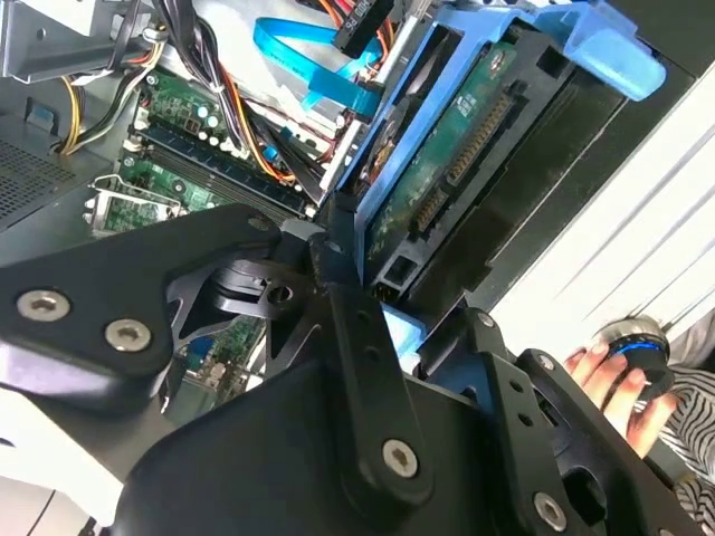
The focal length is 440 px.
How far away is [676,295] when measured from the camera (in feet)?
1.355

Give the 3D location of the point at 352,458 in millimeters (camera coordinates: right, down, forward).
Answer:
(-1, 28, 64)

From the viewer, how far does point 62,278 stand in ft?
0.234

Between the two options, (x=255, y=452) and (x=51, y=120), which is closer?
(x=255, y=452)

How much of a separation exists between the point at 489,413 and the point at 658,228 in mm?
381

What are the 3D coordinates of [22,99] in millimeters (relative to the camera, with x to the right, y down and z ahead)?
(-266, -131, 349)

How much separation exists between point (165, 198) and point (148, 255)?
31.2 centimetres

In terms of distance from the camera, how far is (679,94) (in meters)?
0.167

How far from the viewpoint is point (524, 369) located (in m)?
0.119

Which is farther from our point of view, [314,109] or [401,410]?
[314,109]

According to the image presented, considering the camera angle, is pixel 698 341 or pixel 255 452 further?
pixel 698 341

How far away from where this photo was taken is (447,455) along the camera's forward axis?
0.078 metres

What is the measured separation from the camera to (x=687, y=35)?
15.7cm

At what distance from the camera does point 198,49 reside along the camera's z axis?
0.260m

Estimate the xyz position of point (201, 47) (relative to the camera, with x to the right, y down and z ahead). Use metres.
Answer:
(-0.090, -0.127, 0.257)

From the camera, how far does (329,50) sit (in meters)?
0.323

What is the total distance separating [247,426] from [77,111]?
1.117 feet

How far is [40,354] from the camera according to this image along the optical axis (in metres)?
0.060

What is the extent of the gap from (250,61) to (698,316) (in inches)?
18.39

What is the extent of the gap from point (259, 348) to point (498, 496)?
1.022 feet

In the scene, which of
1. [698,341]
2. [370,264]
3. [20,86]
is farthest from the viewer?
[698,341]

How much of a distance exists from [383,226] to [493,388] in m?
0.061

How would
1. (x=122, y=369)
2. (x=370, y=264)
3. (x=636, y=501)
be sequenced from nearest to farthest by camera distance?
(x=122, y=369), (x=636, y=501), (x=370, y=264)
